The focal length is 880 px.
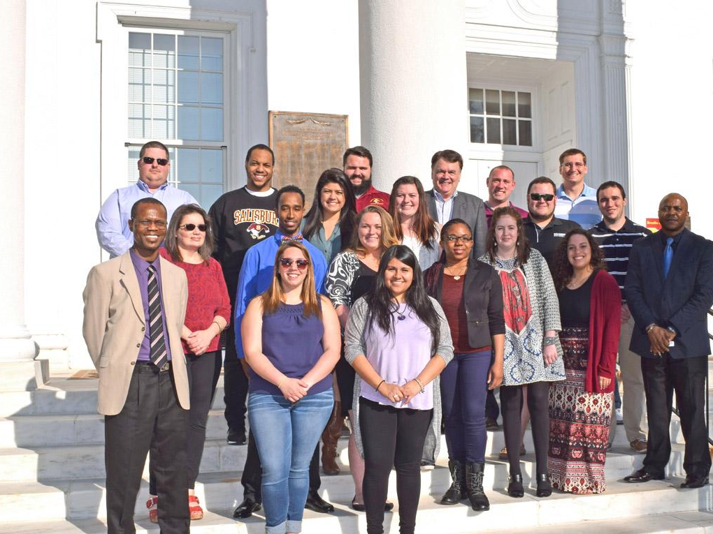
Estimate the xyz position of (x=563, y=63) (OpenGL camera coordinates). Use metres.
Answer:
(2.65, 2.62, -11.20)

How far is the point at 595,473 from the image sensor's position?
5.71m

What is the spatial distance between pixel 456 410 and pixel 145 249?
210 centimetres

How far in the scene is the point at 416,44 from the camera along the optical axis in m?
7.50

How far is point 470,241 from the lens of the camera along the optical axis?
5.46 m

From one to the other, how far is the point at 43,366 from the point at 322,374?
10.7ft

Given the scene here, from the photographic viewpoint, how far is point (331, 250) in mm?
5660

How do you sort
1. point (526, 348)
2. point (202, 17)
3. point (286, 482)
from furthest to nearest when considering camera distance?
point (202, 17) → point (526, 348) → point (286, 482)

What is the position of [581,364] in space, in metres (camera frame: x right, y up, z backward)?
(1.50, -0.65, -5.82)

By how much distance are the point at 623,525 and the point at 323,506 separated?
1890 mm

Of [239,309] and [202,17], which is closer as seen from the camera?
[239,309]

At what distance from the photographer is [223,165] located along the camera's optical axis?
10.2 meters

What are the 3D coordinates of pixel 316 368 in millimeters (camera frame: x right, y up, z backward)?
(-216, -548, -4775)

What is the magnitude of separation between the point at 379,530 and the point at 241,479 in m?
1.04

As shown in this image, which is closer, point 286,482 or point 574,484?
point 286,482

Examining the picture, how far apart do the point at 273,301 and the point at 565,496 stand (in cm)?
237

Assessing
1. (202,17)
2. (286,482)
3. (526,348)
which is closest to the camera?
(286,482)

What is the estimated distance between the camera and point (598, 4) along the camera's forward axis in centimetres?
1126

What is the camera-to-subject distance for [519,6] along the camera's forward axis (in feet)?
36.1

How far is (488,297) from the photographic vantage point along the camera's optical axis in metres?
5.40

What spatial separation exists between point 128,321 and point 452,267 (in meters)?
2.01

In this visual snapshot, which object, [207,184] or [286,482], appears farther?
[207,184]

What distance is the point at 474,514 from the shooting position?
213 inches
